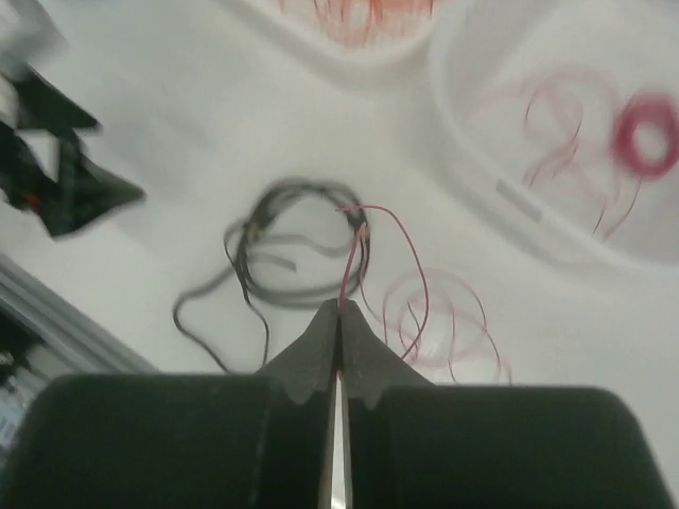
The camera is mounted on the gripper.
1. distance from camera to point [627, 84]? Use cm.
About 44.9 cm from the camera.
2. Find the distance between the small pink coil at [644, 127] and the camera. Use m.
About 0.439 m from the camera.
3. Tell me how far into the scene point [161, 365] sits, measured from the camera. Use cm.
The camera is 45.7 cm from point [161, 365].
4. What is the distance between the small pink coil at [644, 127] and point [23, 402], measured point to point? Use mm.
744 mm
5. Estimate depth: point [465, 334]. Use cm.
Depth: 43.2 cm.
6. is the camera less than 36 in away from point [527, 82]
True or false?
true
